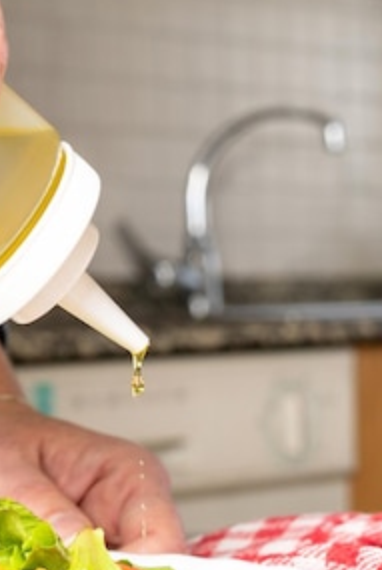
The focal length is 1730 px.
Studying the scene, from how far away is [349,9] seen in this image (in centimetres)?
354

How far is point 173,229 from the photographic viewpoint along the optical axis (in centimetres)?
316

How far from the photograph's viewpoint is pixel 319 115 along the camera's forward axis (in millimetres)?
3153

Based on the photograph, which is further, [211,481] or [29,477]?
[211,481]

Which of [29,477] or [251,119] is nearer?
[29,477]

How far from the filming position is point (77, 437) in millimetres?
1069

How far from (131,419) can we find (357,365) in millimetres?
441

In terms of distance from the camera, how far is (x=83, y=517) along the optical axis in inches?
37.8

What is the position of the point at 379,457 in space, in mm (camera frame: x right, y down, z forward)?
(283, 259, 2607)

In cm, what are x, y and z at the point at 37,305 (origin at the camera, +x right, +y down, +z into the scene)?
(-6, 1, 68)

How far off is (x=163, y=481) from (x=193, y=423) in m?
1.30

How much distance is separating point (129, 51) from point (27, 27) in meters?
0.24

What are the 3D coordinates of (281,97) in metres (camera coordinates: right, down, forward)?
(0.17, -0.36, 3.40)

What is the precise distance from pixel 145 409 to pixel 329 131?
0.98 meters

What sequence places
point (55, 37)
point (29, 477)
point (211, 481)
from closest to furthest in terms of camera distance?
1. point (29, 477)
2. point (211, 481)
3. point (55, 37)

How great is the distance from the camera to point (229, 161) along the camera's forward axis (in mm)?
3286

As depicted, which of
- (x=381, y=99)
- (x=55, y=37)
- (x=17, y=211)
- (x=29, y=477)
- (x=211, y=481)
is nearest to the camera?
(x=17, y=211)

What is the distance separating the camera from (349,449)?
2.56 metres

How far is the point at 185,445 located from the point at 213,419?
0.06 meters

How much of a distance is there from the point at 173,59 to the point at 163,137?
15 cm

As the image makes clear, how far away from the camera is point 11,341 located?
6.80 ft

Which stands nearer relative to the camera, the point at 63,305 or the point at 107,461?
the point at 63,305

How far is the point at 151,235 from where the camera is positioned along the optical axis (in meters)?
3.12
